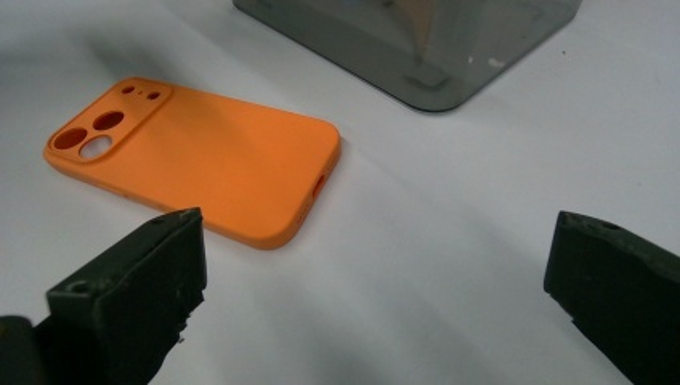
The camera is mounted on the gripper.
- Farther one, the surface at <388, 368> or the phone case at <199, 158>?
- The phone case at <199, 158>.
